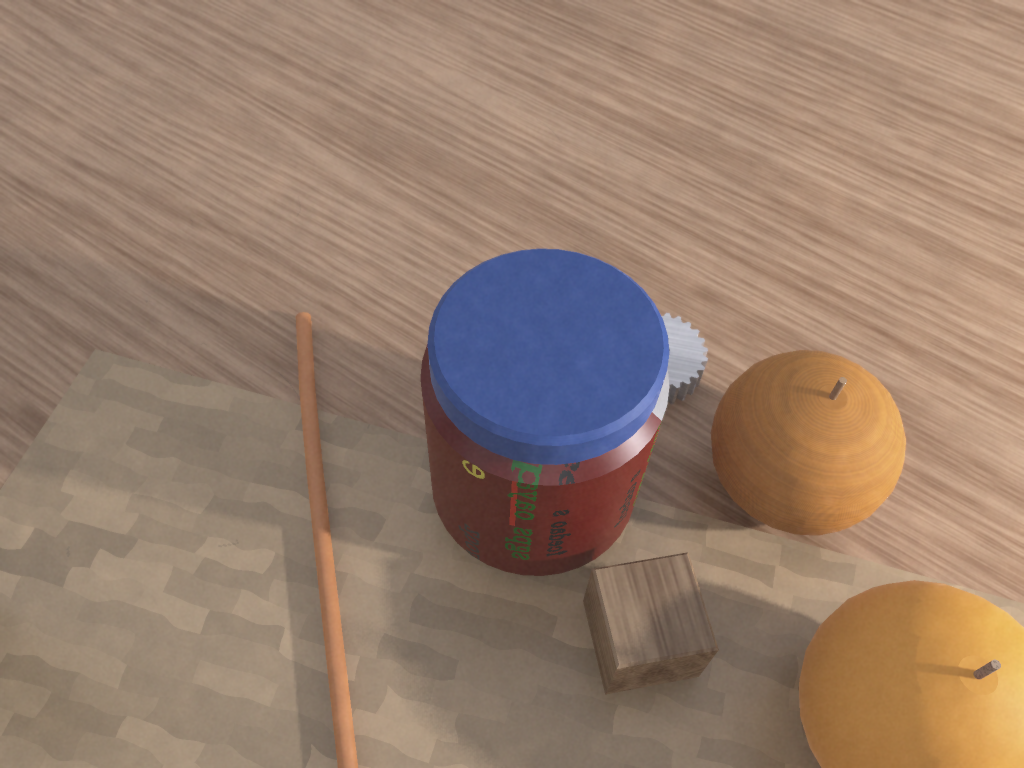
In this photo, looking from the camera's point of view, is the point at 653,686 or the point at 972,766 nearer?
the point at 972,766

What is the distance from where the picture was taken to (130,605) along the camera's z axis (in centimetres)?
31.7

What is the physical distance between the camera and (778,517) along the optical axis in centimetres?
30.8

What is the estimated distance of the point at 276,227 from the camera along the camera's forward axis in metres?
0.414

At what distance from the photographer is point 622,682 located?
0.294m

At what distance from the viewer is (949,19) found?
1.684 feet

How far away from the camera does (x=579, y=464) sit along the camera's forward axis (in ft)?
0.852

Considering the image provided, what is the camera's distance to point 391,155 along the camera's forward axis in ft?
1.449

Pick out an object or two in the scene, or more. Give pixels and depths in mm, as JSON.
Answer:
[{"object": "jar", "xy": [542, 407], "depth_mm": 251}]

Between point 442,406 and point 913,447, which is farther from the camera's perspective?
point 913,447

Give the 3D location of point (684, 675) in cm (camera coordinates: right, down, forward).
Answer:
(5.8, 9.7, 30.2)

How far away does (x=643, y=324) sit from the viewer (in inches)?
10.53

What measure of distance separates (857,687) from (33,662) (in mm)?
264

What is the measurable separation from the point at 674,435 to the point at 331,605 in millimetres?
147

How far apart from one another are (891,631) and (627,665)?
7.7 centimetres

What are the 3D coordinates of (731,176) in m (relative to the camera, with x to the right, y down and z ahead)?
(0.107, -0.101, 0.440)

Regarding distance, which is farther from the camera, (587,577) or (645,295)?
(587,577)

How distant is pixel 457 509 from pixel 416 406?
0.075 meters
